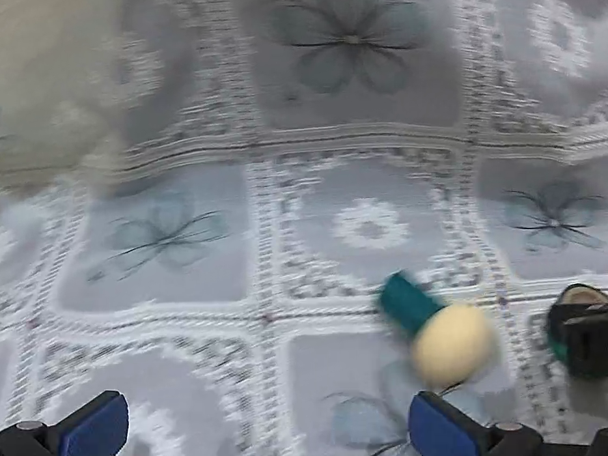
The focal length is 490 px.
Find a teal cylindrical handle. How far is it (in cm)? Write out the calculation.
Pixel: (404, 302)
Opposite edges: (392, 319), (420, 287)
Span in the image = √((420 − 392)² + (319 − 287)²) = 43 px
True span ≈ 2.0 cm
Distance from the camera = focal length × true span ÷ span in the image = 490 × 2.0 ÷ 43 = 22.8 cm
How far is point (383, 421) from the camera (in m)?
0.203
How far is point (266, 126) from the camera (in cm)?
26.0
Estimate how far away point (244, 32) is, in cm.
21.3
